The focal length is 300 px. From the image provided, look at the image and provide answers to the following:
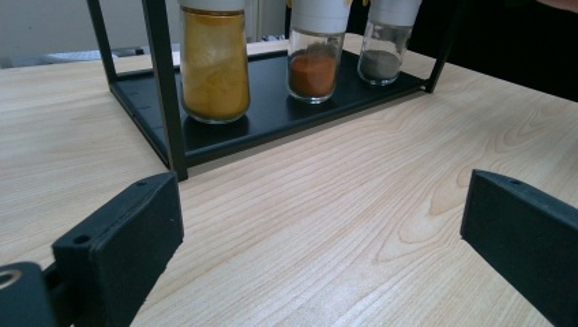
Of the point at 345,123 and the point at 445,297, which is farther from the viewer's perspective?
the point at 345,123

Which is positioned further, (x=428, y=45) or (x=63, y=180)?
(x=428, y=45)

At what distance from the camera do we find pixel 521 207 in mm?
73

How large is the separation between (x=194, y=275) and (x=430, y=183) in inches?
8.94

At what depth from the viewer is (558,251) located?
6.5 centimetres

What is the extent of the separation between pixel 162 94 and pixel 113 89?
20.4cm

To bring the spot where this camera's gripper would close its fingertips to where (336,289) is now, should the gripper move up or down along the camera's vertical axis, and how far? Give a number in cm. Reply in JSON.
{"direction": "down", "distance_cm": 7.2}

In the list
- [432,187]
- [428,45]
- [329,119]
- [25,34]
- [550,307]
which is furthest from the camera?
[25,34]

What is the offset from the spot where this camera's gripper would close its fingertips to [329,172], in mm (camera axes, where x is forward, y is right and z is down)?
(175, 29, 1)

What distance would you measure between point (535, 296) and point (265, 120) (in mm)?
289

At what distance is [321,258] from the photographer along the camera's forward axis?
0.206 meters

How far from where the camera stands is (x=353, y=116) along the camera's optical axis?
0.391m

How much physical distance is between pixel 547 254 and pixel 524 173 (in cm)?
31.2

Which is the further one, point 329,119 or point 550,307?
point 329,119

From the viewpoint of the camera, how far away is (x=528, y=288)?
0.239ft

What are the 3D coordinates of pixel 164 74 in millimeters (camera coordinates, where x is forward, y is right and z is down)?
(202, -86, -62)

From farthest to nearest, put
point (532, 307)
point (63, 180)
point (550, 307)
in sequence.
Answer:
1. point (63, 180)
2. point (532, 307)
3. point (550, 307)

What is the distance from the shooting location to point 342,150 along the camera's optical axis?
0.323m

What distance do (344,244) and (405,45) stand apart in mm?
333

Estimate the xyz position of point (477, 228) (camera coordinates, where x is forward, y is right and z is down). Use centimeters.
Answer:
(8.9, 5.7, 1.9)

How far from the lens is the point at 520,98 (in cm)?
50.2

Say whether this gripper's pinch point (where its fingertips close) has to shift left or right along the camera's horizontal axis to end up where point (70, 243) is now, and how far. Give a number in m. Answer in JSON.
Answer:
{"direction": "left", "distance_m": 0.051}

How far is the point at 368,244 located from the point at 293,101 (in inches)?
8.70

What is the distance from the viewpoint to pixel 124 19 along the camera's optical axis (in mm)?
1416

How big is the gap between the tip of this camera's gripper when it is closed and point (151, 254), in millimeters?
61

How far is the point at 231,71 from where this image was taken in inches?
11.33

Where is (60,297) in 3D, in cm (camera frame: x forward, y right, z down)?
(5.3, -4.2, 2.4)
